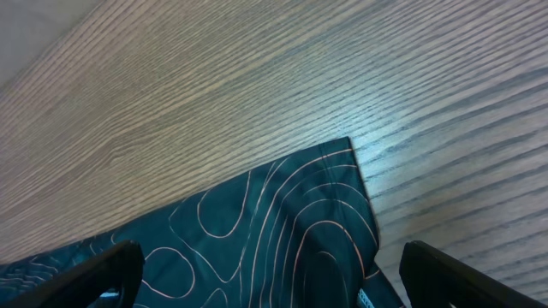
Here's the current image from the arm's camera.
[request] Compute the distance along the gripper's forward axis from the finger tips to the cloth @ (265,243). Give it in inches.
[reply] about 3.3 inches
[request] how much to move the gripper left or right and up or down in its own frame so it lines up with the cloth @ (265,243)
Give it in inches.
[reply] left 0.2 inches, then down 2.9 inches
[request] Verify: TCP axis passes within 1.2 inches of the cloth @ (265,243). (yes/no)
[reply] no
